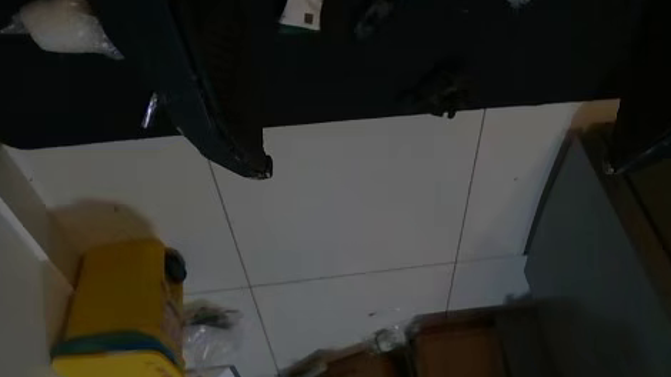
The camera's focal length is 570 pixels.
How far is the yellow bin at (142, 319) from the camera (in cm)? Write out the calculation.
Actual size ≈ 21.7 cm
Opposite edges: (69, 319), (182, 319)
Apparent size = 182 - 69 = 113 px
Depth = focal length · actual size / apparent size = 570 · 21.7 / 113 = 109.5 cm
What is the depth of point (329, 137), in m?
1.06
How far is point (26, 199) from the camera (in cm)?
102.1
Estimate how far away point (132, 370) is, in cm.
108.6
